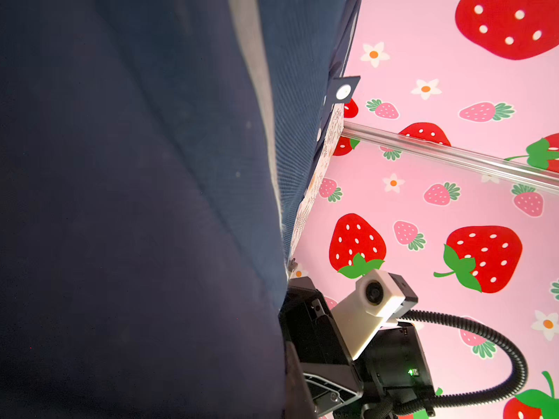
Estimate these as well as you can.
Say the depth of point <411, 193>.
A) 20.3 cm
B) 38.2 cm
C) 10.8 cm
D) 72.0 cm
D) 72.0 cm
If I'm looking through this camera, how far away is point <490, 160>?
A) 41.1 cm
B) 66.6 cm
B) 66.6 cm
In terms of distance to the camera, which is greater: point <298, 339> or point <418, 110>?
A) point <418, 110>
B) point <298, 339>
A) point <418, 110>
From where this photo was taken, how far away is point <536, 205>?
A) 96.7 cm
B) 63.5 cm
C) 147.3 cm
D) 224.3 cm
B) 63.5 cm
Give an estimate of the distance between point <298, 339> and point <513, 140>.
A) 72.4 cm
B) 42.4 cm
C) 123.5 cm
D) 210.7 cm
A) 72.4 cm
Where along the depth axis is point <513, 140>, counting from the camera?
A) 14.5 cm
B) 29.2 cm
C) 58.9 cm
D) 7.2 cm
C) 58.9 cm
For this image, determine the depth of point <453, 282>.
A) 34.7 cm
B) 63.6 cm
B) 63.6 cm
